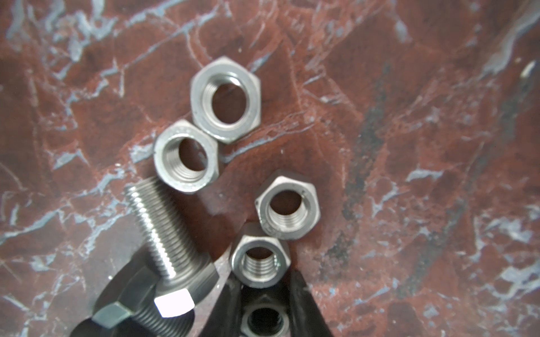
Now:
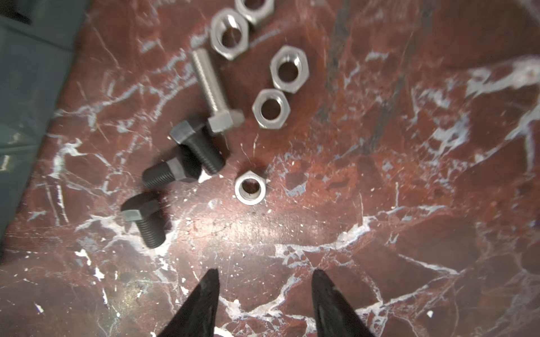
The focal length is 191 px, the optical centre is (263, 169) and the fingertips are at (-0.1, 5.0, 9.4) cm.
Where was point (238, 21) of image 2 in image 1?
[200, 141]
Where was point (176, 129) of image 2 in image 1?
[103, 312]
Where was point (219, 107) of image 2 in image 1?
[177, 262]
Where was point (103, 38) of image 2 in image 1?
out of view
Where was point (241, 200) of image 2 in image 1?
out of view
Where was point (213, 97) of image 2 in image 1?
[166, 253]
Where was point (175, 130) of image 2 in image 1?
[102, 313]
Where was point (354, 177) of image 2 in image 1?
[382, 325]
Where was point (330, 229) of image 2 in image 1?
out of view
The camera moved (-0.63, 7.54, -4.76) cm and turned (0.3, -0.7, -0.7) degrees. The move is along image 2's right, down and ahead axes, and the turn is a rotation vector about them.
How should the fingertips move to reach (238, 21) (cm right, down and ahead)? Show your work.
Match in image 1: (200, 141)
Lens distortion: small
Without the rotation = (200, 141) rotated by (-0.3, 0.7, 0.7) degrees = (203, 141)
Shift in y = 141 − 21 = 120 px
Pixels from centre = 141 − 169 = -28 px
Depth = (focal length × move down − pixels from centre × move ahead) / shift = (191 × 7.54 − (-28) × (-4.76)) / 120 = (1440.14 − 133.28) / 120 = 1306.86 / 120 = 10.9 cm
Right of the camera ≈ -1.4 cm
Down from the camera ≈ -8.0 cm
From the fingertips = (right, down, depth) − fingertips = (-1.4, -8.0, 10.9) − (-0.1, 5.0, 9.4) = (-1.3, -13.0, 1.5) cm
Would closing now pinch that exact spot? no
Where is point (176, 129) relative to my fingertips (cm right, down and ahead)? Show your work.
Match in image 1: (103, 312)
Lens distortion: small
Without the rotation = (103, 312) rotated by (-0.3, 0.7, 0.7) degrees = (105, 310)
Shift in y = 310 − 129 = 181 px
Pixels from centre = 310 − 169 = 141 px
Depth = (focal length × move down − pixels from centre × move ahead) / shift = (191 × 7.54 − 141 × (-4.76)) / 181 = (1440.14 − (-671.16)) / 181 = 2111.3 / 181 = 11.7 cm
Right of the camera ≈ -5.3 cm
Down from the camera ≈ -2.3 cm
From the fingertips = (right, down, depth) − fingertips = (-5.3, -2.3, 11.7) − (-0.1, 5.0, 9.4) = (-5.2, -7.3, 2.3) cm
Would closing now pinch that exact spot? no
